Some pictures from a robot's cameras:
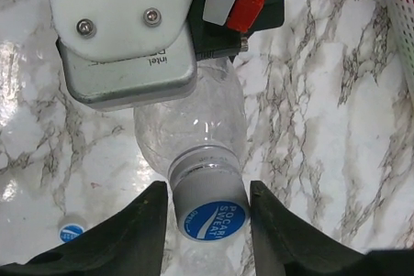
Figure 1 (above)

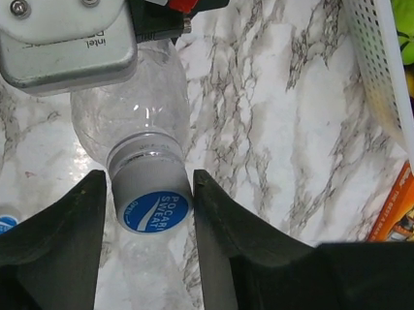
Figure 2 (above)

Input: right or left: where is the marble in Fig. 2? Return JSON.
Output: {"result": "right"}
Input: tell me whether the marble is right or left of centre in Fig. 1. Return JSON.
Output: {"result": "right"}
